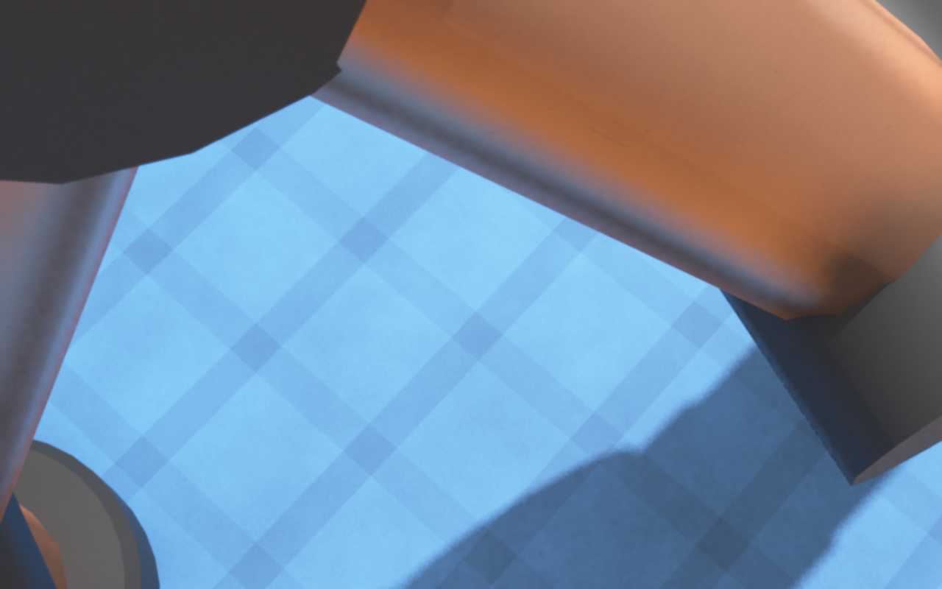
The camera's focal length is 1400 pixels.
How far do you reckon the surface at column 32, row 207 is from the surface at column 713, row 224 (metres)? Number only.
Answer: 0.104
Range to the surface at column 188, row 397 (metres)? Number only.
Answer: 0.468
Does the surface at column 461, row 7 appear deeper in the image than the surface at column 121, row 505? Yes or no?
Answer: No.
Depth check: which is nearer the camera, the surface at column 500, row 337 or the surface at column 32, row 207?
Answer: surface at column 32, row 207
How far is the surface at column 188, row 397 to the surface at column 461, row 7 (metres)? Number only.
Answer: 0.319
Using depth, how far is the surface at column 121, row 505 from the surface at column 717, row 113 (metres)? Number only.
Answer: 0.279
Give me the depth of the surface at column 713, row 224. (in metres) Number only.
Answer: 0.223
